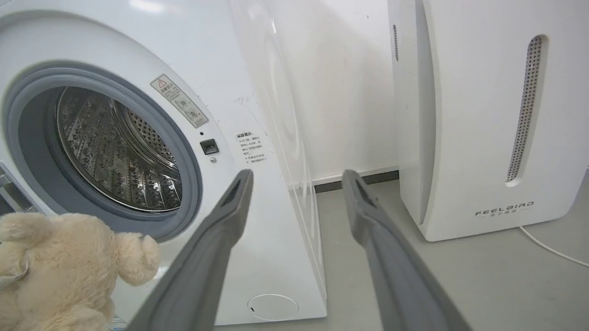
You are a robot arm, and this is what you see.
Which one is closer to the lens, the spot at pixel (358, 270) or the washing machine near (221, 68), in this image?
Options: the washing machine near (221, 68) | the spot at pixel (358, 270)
the washing machine near (221, 68)
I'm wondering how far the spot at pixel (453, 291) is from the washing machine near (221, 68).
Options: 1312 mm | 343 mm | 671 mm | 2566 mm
671 mm
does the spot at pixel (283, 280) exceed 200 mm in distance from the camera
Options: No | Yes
Yes
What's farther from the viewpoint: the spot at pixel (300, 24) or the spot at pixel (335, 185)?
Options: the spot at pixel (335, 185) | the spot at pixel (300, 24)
the spot at pixel (335, 185)
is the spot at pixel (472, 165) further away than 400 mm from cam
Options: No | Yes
Yes
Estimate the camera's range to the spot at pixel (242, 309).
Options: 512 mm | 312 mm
512 mm
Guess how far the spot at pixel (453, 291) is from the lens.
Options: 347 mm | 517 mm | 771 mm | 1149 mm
517 mm
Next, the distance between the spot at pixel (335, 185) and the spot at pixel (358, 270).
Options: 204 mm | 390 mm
390 mm
